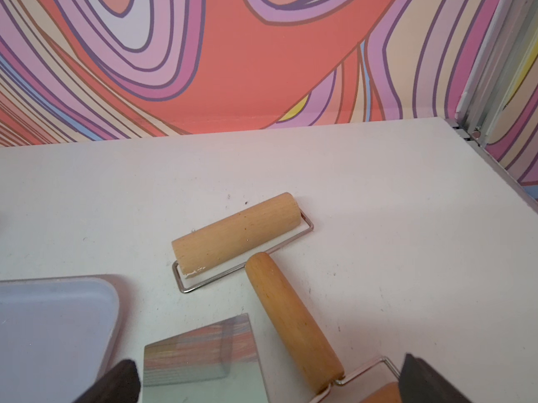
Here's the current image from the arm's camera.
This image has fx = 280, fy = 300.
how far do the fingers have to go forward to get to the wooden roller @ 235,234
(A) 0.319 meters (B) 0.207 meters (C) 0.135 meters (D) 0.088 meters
C
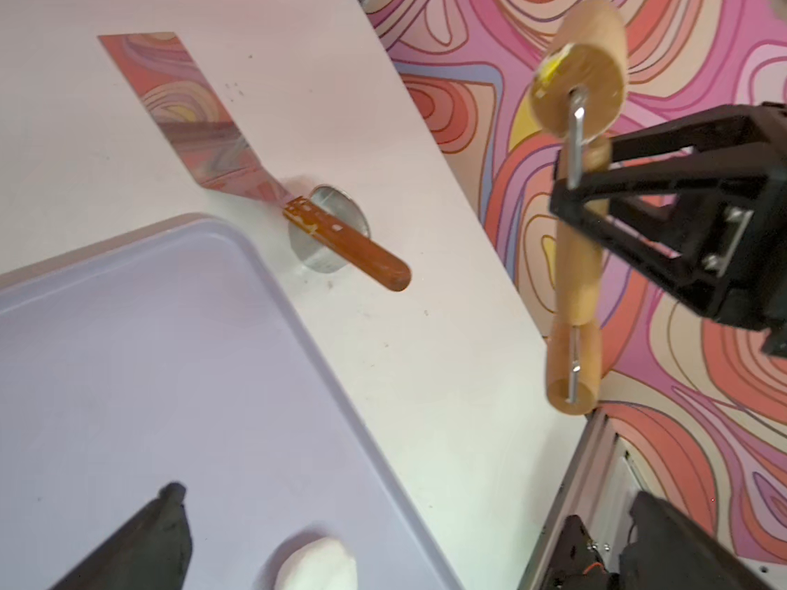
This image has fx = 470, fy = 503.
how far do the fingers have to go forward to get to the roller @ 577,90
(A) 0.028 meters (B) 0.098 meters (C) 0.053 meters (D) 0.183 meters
B
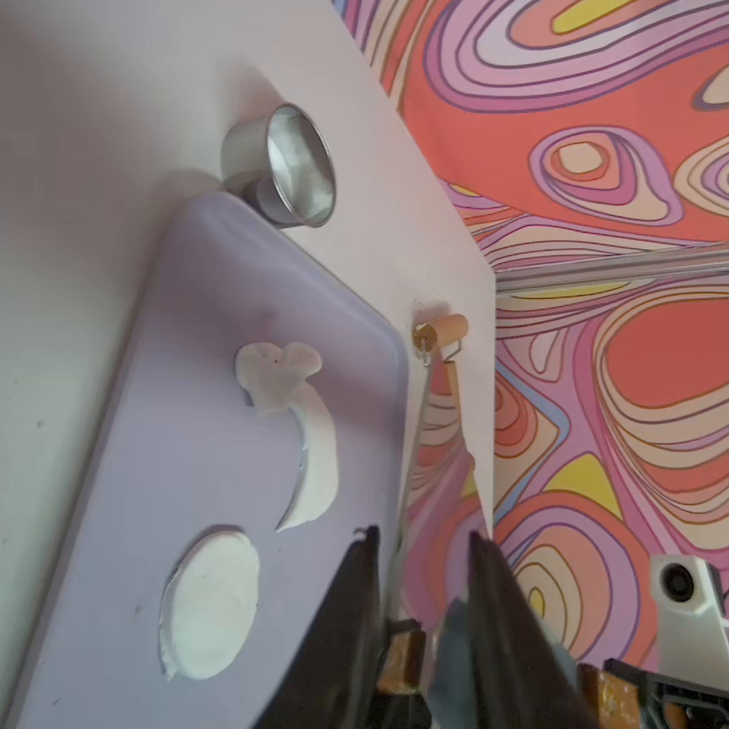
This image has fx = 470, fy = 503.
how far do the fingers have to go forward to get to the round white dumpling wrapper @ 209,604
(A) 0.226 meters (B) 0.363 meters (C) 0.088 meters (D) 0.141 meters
C
